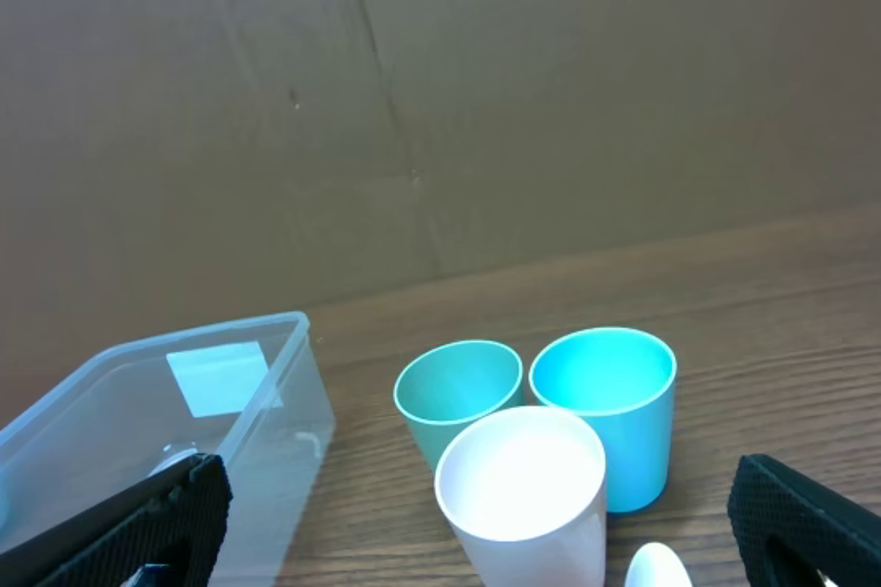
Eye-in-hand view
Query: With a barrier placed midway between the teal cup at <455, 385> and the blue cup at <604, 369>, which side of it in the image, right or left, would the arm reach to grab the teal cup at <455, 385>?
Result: left
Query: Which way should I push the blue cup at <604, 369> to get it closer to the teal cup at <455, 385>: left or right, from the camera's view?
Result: left
